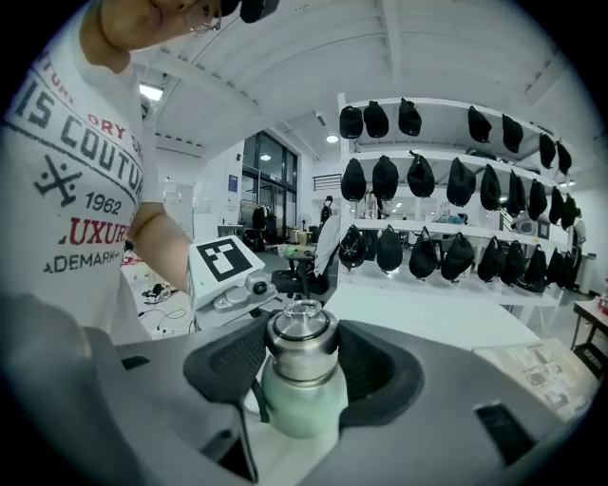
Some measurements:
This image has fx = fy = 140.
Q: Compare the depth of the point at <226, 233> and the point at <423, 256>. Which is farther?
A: The point at <226, 233>.
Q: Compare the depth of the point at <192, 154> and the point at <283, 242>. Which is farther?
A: The point at <283, 242>.
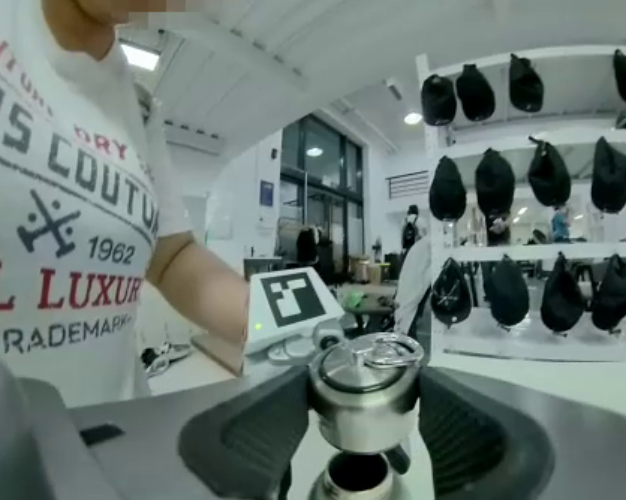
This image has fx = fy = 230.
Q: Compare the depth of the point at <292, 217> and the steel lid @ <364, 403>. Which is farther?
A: The point at <292, 217>.
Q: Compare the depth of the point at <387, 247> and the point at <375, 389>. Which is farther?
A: The point at <387, 247>.
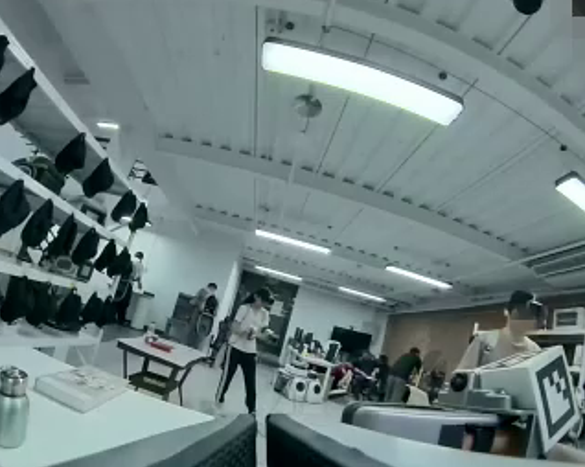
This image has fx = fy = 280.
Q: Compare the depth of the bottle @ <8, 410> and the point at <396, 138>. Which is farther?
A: The point at <396, 138>.
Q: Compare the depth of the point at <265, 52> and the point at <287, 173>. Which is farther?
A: The point at <287, 173>.
